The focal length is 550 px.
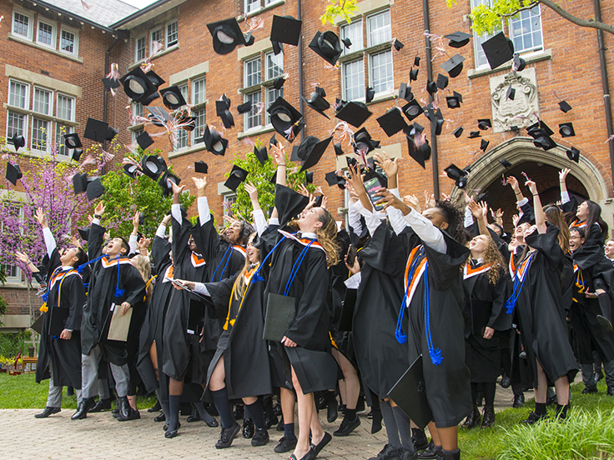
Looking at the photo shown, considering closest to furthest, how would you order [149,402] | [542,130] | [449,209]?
[449,209] → [149,402] → [542,130]

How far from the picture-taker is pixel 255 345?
4.98m

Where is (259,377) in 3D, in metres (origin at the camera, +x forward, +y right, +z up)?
(4.87, -0.42, -1.31)

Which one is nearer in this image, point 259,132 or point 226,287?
point 226,287

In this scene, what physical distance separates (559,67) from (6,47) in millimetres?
16696

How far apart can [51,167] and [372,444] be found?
14881 millimetres

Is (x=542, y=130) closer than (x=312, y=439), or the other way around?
(x=312, y=439)

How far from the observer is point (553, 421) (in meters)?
4.30

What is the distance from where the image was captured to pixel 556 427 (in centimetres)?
375

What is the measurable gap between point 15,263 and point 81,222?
7.15ft

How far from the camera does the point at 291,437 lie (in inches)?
189

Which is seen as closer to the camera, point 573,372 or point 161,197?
point 573,372

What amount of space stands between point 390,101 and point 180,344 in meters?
10.1

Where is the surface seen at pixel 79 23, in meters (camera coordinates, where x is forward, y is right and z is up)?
(20.14, -8.28, 7.52)

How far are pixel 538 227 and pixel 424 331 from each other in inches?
84.1

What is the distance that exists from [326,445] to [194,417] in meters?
2.26

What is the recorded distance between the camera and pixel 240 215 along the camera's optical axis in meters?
13.3

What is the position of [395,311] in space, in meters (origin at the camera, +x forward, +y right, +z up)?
(4.37, 0.70, -0.64)

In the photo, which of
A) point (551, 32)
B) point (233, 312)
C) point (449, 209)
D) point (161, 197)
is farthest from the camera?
point (161, 197)

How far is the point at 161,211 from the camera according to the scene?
581 inches

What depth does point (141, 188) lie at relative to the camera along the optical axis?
14475 mm

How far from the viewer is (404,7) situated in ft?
46.6

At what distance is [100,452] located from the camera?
16.2 ft
